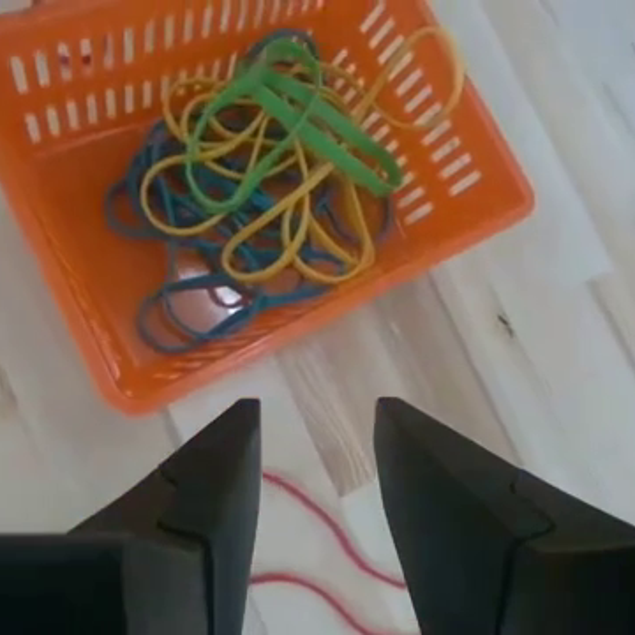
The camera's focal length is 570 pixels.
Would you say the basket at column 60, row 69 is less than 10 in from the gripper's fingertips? Yes
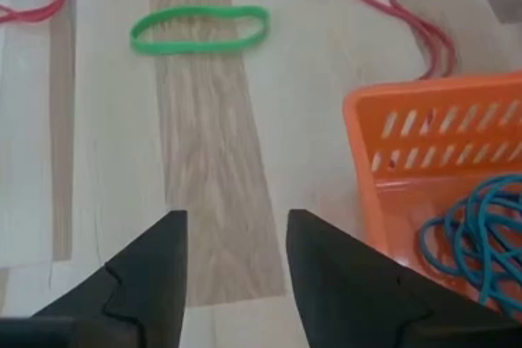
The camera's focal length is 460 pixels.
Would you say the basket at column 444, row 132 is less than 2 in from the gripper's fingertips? No
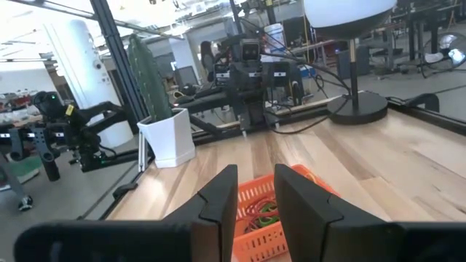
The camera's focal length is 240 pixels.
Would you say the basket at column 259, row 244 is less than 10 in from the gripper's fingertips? Yes
